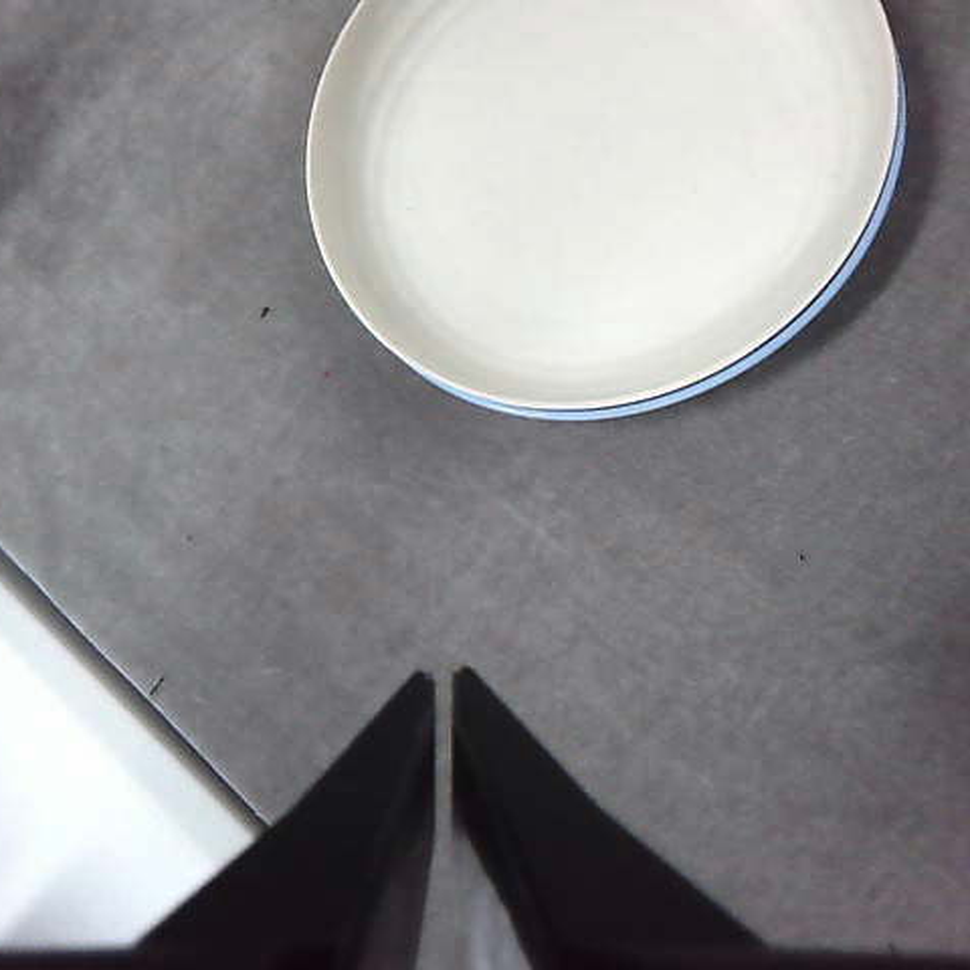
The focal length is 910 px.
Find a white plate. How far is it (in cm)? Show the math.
Position in the image: (580, 203)
Edges: (312, 208), (884, 208)
Size in the image = 884 - 312 = 572 px
True size ~ 19.9 cm
Distance = focal length * true size / size in the image = 910 * 19.9 / 572 = 31.7 cm
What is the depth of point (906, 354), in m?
0.296
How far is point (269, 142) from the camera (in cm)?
40.7
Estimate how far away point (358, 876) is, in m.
0.075
